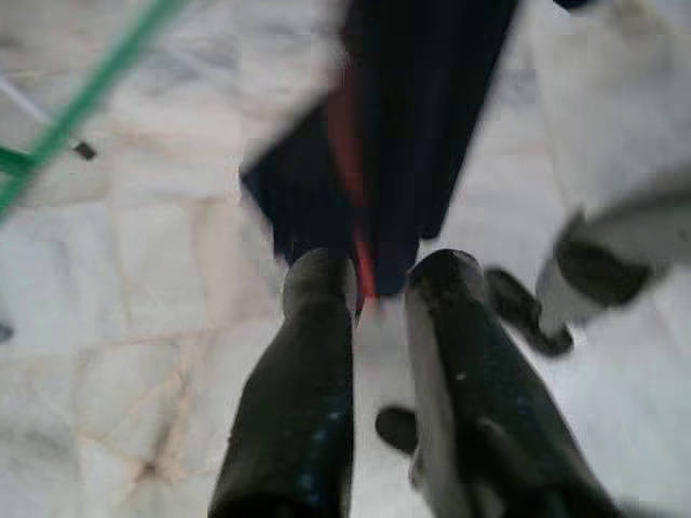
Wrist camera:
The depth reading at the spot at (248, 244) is 798 millimeters.
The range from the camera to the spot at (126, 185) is 837 millimeters.
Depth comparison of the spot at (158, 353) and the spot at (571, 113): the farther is the spot at (571, 113).
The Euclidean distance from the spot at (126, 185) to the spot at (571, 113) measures 894 millimeters.
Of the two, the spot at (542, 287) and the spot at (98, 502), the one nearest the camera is the spot at (542, 287).
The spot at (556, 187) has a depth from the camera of 835 millimeters.
